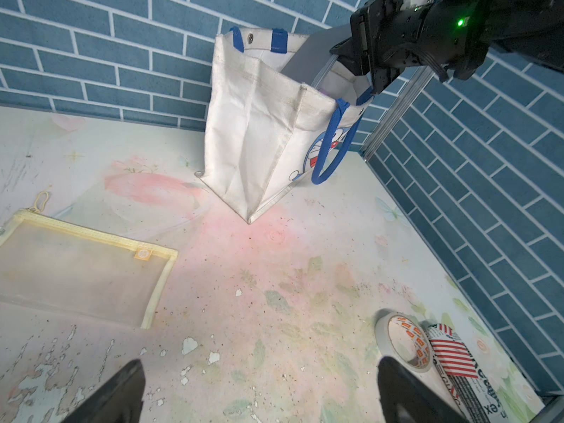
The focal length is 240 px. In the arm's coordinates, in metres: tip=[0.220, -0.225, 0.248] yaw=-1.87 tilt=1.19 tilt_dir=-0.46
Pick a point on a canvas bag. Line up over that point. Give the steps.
Canvas bag: pixel (252, 139)
Going straight down, the gripper lands at: (183, 410)
Error right in the picture ≈ 0.028 m
Error up in the picture ≈ 0.333 m
Picture right, in the arm's axes = (cos(yaw), sin(yaw)) = (cos(-1.87), sin(-1.87)) = (-0.295, -0.956)
Picture up, in the arm's axes = (-sin(yaw), cos(yaw)) = (0.956, -0.295)
Move = error right · picture right + error up · picture up = 0.028 · (-0.295, -0.956) + 0.333 · (0.956, -0.295) = (0.310, -0.125) m
New position = tip + move = (0.220, -0.225) + (0.310, -0.125) = (0.530, -0.350) m
Distance to move = √(0.310² + (-0.125)²) = 0.334 m
Already lined up (within 0.02 m)? 0.334 ≥ 0.02, so no
